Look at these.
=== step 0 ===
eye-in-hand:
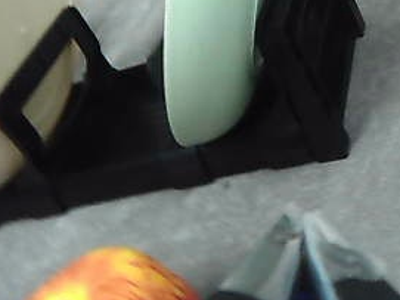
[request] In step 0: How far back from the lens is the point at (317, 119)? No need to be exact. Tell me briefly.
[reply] I'd say 32 centimeters.
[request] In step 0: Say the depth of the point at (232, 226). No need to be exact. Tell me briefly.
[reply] Around 33 centimeters.
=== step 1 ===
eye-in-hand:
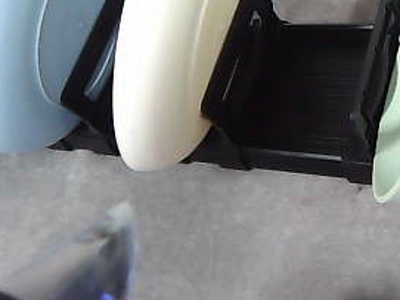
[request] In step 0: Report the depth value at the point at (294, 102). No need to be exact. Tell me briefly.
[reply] Somewhere near 31 centimeters.
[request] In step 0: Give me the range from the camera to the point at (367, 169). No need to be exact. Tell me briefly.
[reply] Roughly 31 centimeters from the viewpoint.
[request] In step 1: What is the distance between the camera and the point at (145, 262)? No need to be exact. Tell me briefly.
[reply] 48 centimeters from the camera.
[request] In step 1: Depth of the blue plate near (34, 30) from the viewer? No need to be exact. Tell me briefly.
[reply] It's roughly 43 centimeters from the lens.
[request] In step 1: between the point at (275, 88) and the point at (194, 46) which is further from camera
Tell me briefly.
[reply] The point at (275, 88) is further.
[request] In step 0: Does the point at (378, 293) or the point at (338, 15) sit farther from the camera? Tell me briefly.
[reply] Farther: the point at (338, 15)
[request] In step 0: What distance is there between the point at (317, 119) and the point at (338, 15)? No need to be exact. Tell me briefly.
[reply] About 9 centimeters.
